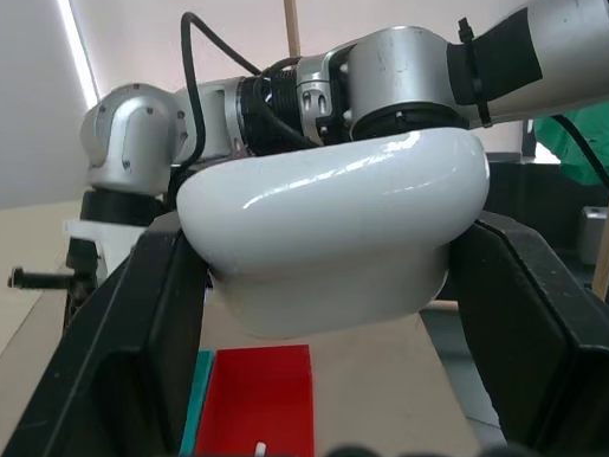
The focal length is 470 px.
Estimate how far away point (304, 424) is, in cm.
28.8
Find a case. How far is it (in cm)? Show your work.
Position in the image: (341, 223)
Edge pixels: (204, 258), (477, 214)
Size in pixels = √((477 − 204)² + (258 − 214)²) = 277 px
Real size ≈ 4.7 cm
Depth = focal length × real size / size in pixels = 470 × 4.7 / 277 = 8.0 cm
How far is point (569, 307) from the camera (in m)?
0.06
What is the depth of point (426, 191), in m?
0.07
